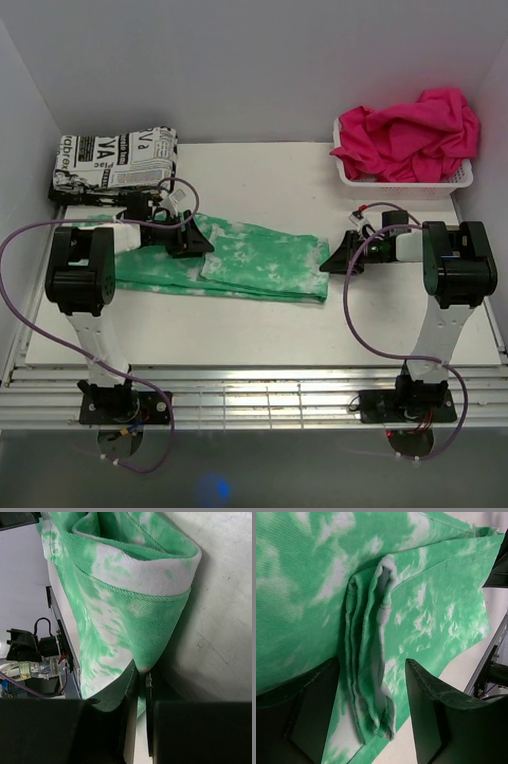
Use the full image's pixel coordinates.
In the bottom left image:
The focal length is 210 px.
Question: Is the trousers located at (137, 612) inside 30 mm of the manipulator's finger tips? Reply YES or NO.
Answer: NO.

